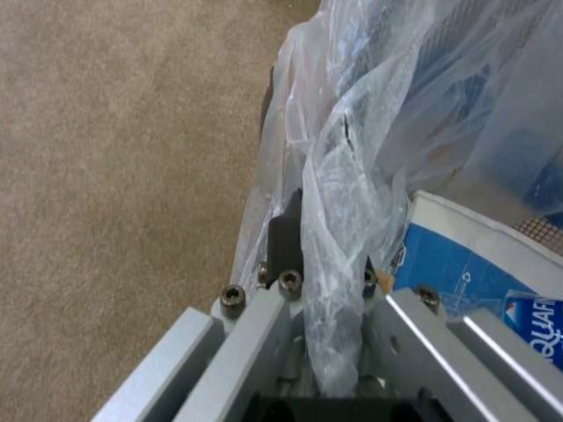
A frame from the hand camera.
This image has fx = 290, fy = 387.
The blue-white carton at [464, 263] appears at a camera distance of 0.22 m.
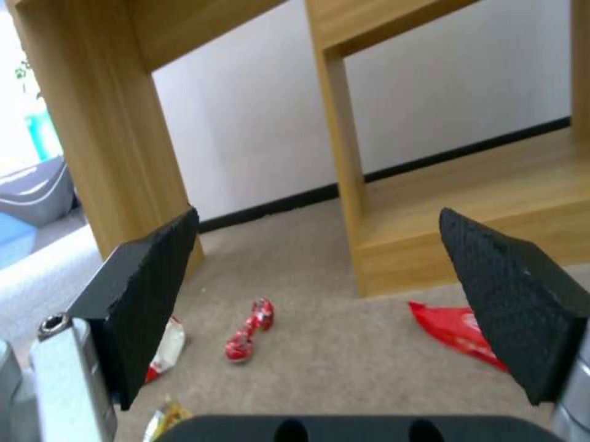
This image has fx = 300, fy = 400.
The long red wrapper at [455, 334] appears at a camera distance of 0.48 m.
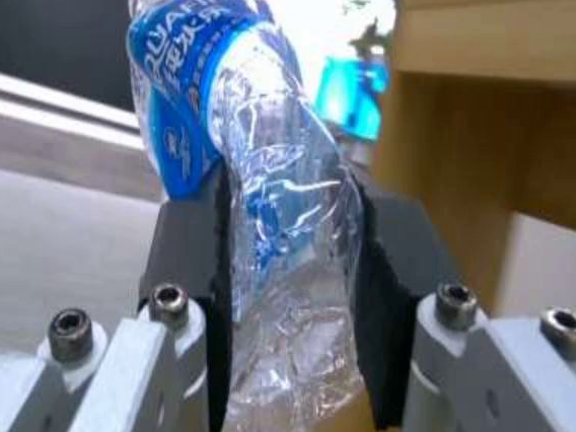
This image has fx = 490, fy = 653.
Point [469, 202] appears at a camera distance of 1.01 m.
